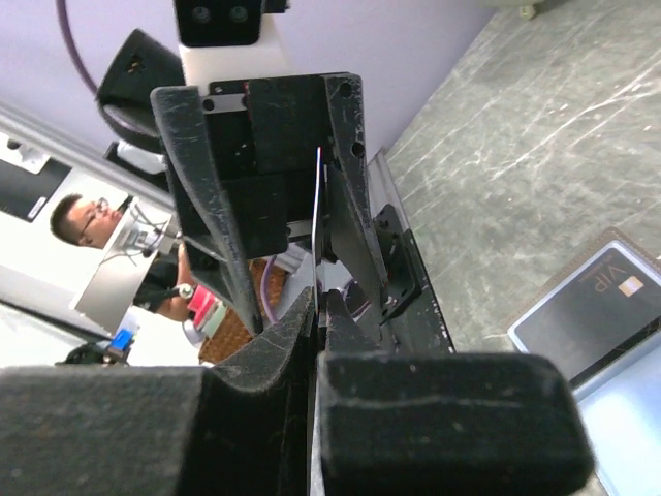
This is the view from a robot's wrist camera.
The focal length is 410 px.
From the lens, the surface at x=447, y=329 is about 15.2 inches away.
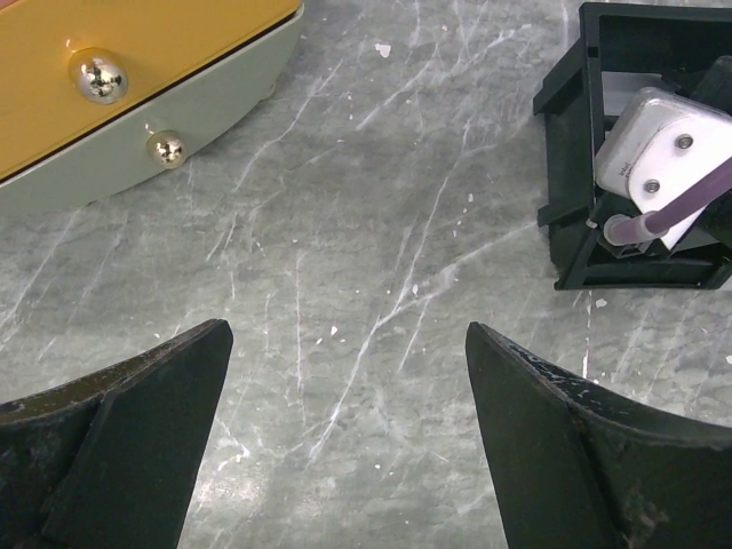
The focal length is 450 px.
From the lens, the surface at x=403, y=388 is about 12.9 inches away.
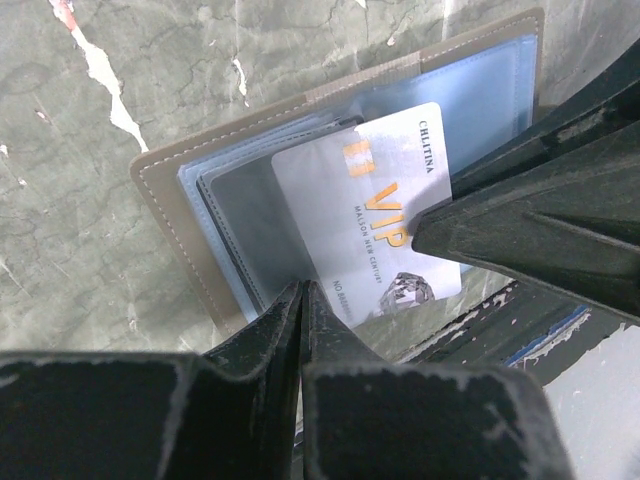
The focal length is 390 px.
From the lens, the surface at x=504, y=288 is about 8.9 inches away.
